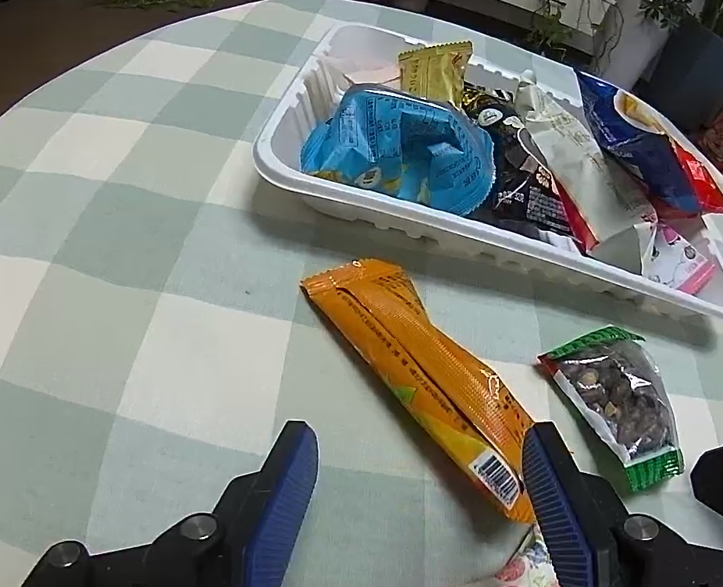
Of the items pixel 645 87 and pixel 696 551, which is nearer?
pixel 696 551

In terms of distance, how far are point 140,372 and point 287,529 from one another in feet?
0.293

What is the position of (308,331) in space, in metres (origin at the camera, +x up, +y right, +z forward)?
(-0.014, -0.020, 0.182)

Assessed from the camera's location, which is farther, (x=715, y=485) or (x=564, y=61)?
(x=564, y=61)

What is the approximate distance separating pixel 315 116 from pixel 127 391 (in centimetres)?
17.0

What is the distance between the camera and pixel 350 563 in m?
0.131

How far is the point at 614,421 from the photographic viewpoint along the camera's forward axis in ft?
0.541

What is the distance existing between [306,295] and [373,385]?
46 mm

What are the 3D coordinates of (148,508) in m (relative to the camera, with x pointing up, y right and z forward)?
(-0.065, -0.067, 0.128)

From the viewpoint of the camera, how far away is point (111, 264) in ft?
0.593

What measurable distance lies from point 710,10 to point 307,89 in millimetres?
2296

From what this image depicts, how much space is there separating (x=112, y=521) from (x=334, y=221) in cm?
15.7

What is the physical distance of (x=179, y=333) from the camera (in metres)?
0.169

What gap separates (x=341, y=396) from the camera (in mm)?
168

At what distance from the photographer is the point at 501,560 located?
13.8cm

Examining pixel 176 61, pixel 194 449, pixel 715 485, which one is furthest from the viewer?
pixel 176 61

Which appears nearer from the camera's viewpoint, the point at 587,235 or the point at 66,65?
the point at 587,235

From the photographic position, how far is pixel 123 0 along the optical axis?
4.721 ft

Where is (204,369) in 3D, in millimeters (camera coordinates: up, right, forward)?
(-26, -56, 163)

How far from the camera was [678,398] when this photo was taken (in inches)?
7.85

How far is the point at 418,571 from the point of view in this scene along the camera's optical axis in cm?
13.2

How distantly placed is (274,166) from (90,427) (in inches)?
4.74

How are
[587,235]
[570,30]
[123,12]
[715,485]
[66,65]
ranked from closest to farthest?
[715,485] < [587,235] < [66,65] < [123,12] < [570,30]
